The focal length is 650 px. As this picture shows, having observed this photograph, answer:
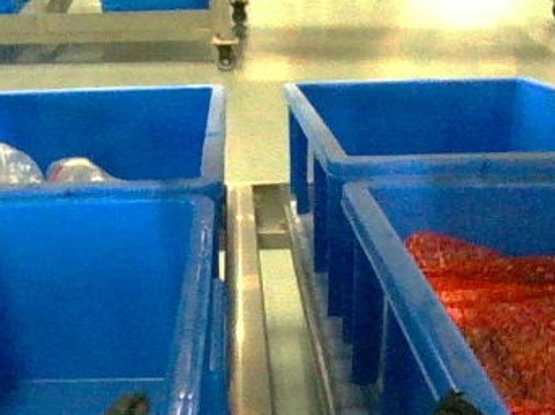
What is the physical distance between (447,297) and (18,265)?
12.44 inches

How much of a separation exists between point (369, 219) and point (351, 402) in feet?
0.580

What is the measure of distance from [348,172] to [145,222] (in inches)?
6.32

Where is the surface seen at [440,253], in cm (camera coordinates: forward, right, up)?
(48.0, 11.7, -3.4)

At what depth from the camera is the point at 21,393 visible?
0.507 metres

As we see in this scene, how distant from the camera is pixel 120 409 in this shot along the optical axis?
94mm

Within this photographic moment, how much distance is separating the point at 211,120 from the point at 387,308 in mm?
400

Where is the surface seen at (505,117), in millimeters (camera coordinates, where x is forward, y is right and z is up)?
(1009, 335, 131)

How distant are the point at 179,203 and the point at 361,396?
0.215 m

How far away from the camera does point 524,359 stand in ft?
1.317

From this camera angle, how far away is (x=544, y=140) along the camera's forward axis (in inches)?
35.48

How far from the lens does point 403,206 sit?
20.15 inches

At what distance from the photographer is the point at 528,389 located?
378 mm

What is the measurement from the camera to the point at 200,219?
1.430 ft

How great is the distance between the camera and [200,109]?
931 millimetres

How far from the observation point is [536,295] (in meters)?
0.464

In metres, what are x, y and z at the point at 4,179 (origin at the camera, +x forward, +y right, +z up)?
(0.678, -0.289, 0.030)
